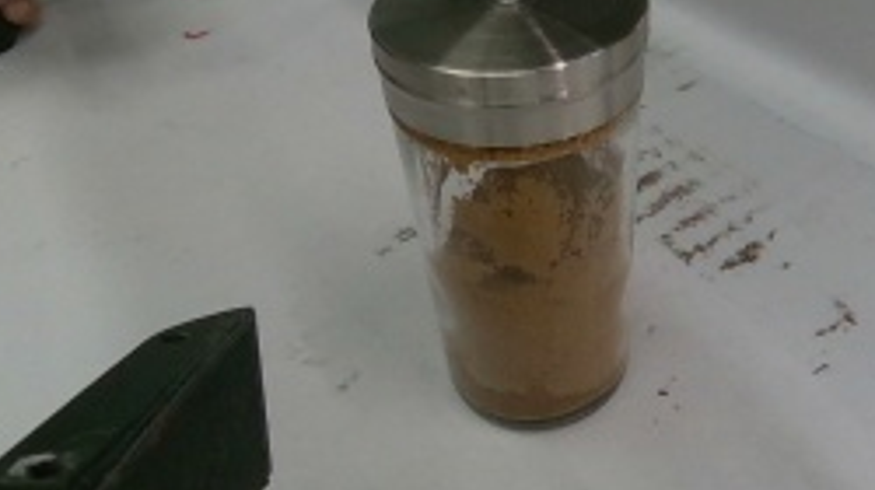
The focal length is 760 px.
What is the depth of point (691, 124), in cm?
27.3
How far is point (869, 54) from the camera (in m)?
0.298
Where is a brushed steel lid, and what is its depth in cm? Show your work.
Position in the image: (509, 22)
Endpoints: (376, 45), (645, 45)
Apparent size = 645 − 376 = 269 px
Actual size ≈ 4.4 cm
Depth = focal length × actual size / apparent size = 760 × 4.4 / 269 = 12.4 cm
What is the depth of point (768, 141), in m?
0.263
